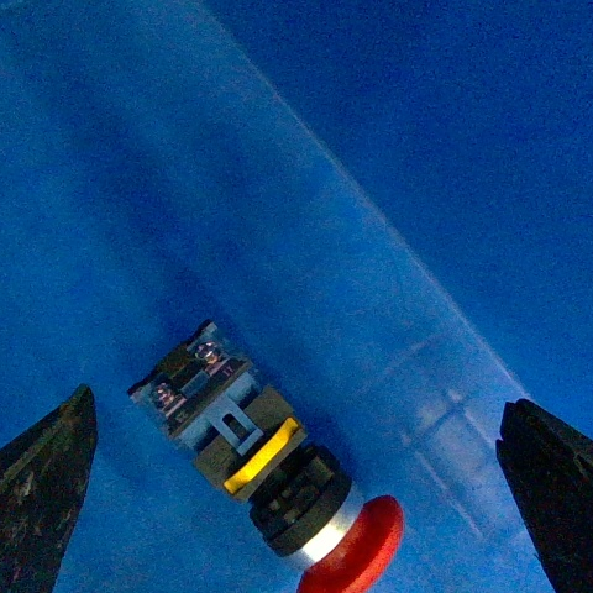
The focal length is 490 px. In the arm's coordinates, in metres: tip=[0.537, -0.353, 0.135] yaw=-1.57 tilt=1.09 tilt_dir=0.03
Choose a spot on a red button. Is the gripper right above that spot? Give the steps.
Red button: at (269, 475)
Where the gripper would land: (291, 472)
Error right in the image ≈ -0.007 m
Error up in the image ≈ -0.001 m
Image right, in the arm's axes = (cos(yaw), sin(yaw)) = (cos(-1.57), sin(-1.57)) = (0.001, -1.000)
Image up, in the arm's axes = (-sin(yaw), cos(yaw)) = (1.000, 0.001)
Move = error right * image right + error up * image up = -0.007 * (0.001, -1.000) + (-0.001) * (1.000, 0.001) = (-0.001, 0.007) m
New position = tip + move = (0.537, -0.353) + (-0.001, 0.007) = (0.536, -0.346) m
Distance to move = sqrt((-0.001)^2 + 0.007^2) = 0.007 m
Lined up (within 0.02 m)? 0.007 < 0.02, so yes
